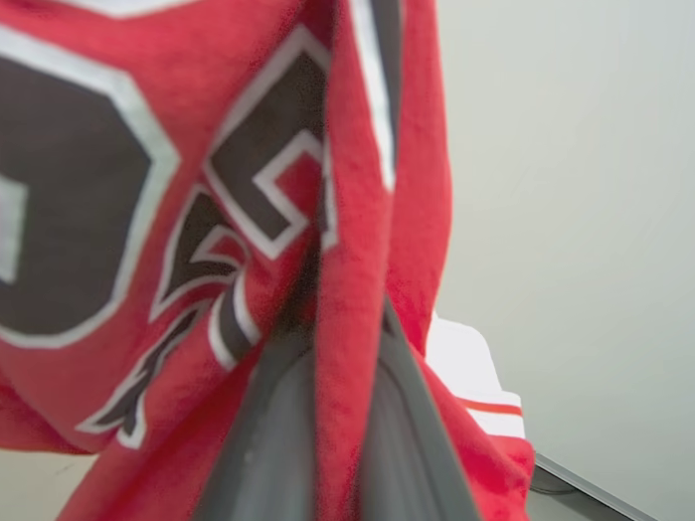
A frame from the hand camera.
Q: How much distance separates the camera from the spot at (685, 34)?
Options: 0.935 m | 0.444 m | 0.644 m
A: 0.444 m
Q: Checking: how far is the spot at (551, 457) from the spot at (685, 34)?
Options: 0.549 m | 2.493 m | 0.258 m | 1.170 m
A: 0.549 m
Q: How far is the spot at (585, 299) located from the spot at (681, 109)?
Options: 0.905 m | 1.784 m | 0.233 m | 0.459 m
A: 0.233 m
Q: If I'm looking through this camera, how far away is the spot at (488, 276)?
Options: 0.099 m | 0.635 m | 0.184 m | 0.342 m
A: 0.635 m
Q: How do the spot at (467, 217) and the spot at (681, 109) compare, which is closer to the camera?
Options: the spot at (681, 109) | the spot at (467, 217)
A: the spot at (681, 109)
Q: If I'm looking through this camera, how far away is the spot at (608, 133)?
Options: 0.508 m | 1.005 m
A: 0.508 m
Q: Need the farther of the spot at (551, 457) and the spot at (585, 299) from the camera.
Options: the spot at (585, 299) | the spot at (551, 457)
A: the spot at (551, 457)
